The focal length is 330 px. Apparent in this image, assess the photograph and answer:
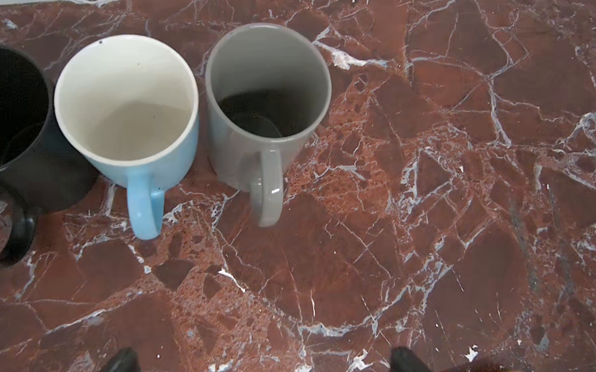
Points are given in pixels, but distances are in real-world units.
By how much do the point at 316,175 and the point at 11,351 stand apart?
275 mm

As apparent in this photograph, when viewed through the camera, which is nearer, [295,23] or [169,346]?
[169,346]

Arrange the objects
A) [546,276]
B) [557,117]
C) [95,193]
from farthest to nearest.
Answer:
1. [557,117]
2. [546,276]
3. [95,193]

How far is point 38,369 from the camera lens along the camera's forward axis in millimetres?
227

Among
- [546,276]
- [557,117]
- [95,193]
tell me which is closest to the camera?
[95,193]

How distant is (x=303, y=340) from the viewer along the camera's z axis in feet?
0.924

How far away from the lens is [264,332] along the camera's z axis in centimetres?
27.5

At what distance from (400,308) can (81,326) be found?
10.40 inches

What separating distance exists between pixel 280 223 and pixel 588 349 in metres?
0.313

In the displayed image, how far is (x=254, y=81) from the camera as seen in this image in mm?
258

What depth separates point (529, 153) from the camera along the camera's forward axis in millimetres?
398

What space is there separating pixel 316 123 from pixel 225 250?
0.456ft

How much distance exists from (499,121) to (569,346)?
21.8 centimetres

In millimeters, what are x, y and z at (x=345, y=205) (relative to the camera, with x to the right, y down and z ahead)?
(43, 17, 324)

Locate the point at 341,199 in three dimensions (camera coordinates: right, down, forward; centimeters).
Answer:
(3.9, 1.2, 32.5)

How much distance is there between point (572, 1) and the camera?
49.1 centimetres

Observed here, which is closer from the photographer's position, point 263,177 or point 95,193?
point 263,177

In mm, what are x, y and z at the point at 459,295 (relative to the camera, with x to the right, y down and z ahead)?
(147, 94, 330)

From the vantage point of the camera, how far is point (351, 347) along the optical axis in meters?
0.290

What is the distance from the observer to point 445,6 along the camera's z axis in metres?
0.429

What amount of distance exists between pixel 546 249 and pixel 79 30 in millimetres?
508

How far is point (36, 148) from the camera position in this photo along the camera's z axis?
0.177m

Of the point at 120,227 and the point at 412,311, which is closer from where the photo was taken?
the point at 120,227
